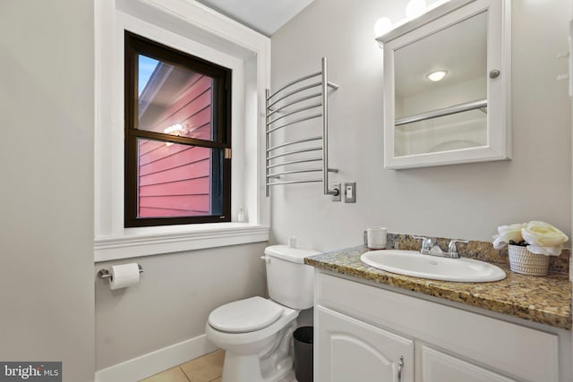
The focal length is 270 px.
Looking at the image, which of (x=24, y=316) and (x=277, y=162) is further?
(x=277, y=162)

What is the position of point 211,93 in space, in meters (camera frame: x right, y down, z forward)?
(-0.62, -0.80, 2.23)

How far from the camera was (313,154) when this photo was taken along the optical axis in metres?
1.79

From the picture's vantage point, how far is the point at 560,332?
2.04 feet

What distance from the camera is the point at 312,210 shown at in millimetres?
1794

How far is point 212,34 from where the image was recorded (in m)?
1.91

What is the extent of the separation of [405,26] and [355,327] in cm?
134

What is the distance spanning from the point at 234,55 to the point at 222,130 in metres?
0.62

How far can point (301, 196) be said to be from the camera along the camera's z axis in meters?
1.88

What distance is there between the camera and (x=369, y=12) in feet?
4.91

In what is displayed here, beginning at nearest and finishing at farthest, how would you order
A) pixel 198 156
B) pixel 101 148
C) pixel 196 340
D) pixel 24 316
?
pixel 24 316
pixel 101 148
pixel 196 340
pixel 198 156

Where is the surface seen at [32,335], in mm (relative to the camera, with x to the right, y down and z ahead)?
(-1062, 607, 1131)

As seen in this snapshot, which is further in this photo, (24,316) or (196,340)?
(196,340)

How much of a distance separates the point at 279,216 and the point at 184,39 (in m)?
1.47

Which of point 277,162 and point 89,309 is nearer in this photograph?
point 89,309

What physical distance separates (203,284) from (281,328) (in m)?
0.65

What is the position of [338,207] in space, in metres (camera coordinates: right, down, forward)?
(0.32, 0.10, 1.64)

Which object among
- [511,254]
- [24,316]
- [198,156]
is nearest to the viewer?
[511,254]

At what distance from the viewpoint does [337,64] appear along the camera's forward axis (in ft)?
5.45

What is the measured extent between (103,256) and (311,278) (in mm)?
1159

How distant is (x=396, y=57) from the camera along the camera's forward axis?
133 cm

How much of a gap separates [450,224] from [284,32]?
5.85 feet

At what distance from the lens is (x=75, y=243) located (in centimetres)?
123
